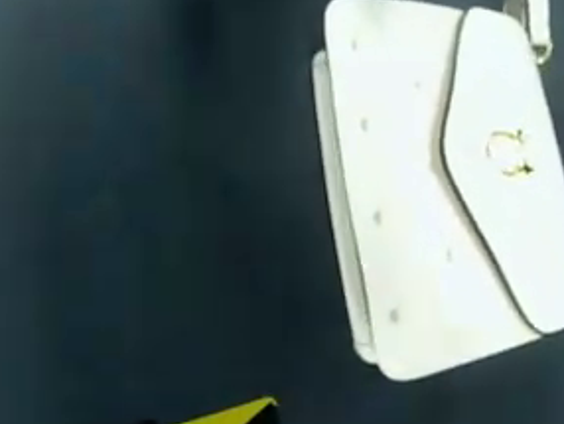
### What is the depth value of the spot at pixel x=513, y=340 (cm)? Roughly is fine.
17 centimetres

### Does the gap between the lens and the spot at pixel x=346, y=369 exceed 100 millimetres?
yes

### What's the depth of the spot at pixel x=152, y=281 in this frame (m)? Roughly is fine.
0.24 metres

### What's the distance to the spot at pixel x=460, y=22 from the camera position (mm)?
209 millimetres

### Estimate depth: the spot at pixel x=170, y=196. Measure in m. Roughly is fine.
0.25 metres

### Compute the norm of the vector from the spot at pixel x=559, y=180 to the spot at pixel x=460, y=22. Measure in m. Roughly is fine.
0.11 metres

